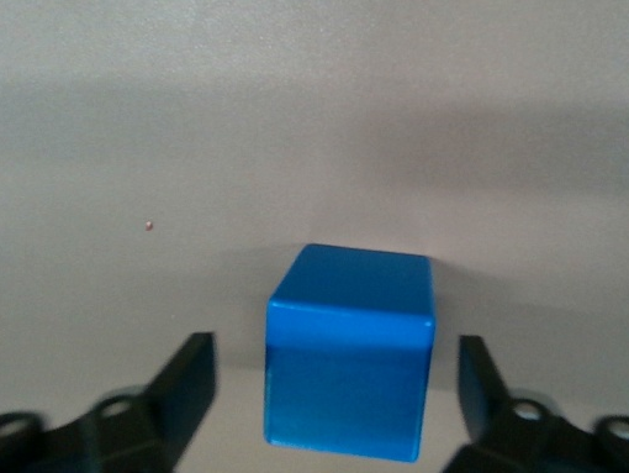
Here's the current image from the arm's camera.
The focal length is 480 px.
Give the two-axis move, ignoring depth, that centers the gripper on the blue block seen at [349, 350]. Use millimeters.
Answer:
right 4, up 15
